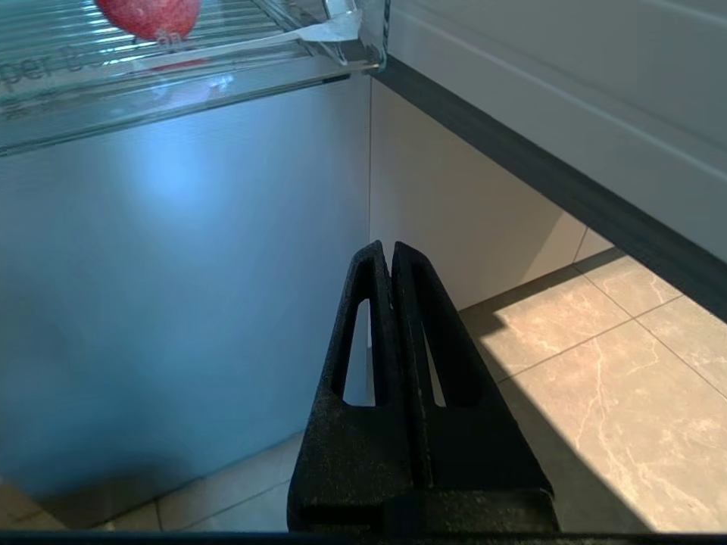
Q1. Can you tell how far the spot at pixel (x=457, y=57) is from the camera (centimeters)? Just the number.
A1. 32.1

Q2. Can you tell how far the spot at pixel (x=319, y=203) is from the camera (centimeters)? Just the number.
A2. 65.8

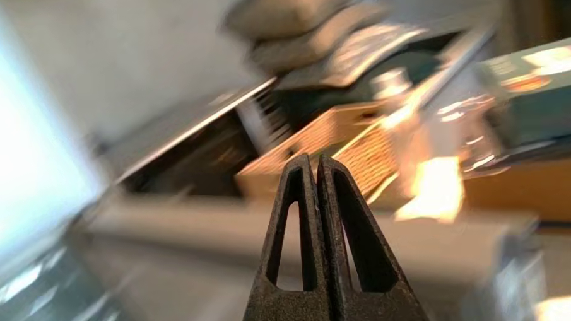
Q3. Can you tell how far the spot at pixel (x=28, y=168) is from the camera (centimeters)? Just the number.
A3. 54.9

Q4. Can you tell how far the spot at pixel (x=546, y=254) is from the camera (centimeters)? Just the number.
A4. 62.4

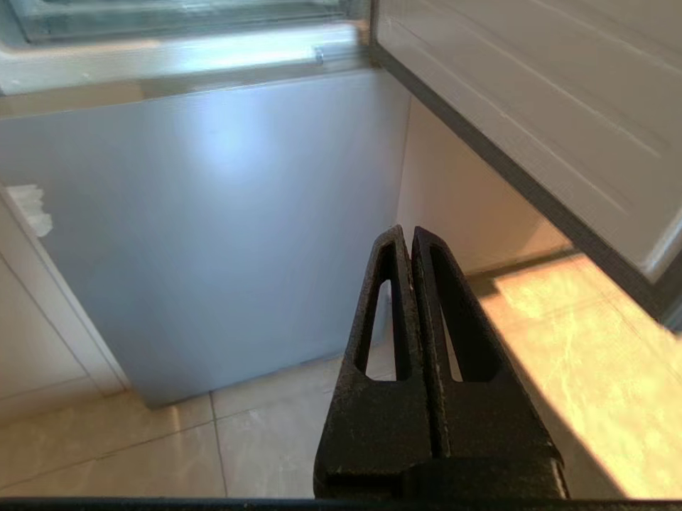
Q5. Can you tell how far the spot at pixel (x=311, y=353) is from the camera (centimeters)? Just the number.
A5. 119.7

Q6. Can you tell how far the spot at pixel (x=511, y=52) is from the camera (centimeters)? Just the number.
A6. 41.6

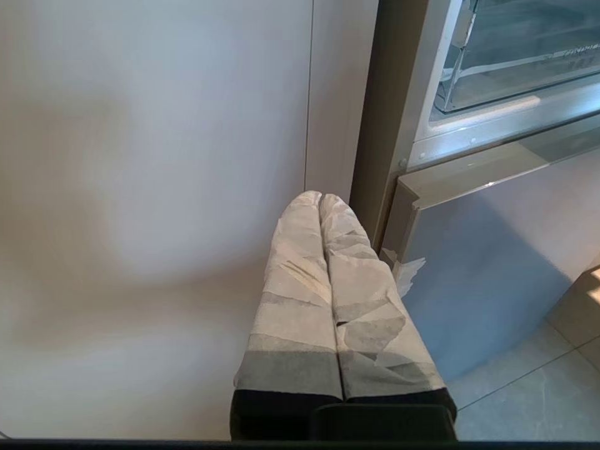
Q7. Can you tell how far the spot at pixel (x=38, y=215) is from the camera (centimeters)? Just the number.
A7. 34.5

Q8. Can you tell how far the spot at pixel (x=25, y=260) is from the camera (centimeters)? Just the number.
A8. 36.6

